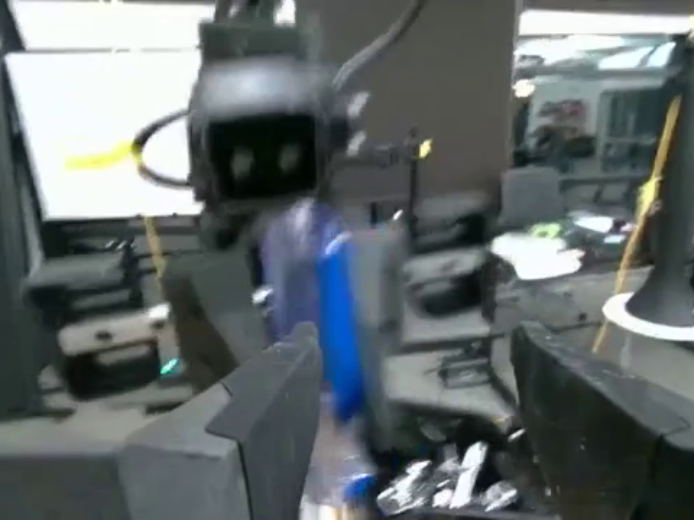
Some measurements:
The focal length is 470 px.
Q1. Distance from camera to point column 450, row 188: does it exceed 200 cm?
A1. yes

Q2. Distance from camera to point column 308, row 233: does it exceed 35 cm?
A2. no

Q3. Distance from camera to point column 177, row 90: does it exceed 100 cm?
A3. yes

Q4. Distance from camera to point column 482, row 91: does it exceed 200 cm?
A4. yes

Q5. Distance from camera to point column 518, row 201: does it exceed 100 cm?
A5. yes

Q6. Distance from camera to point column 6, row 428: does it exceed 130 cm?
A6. yes

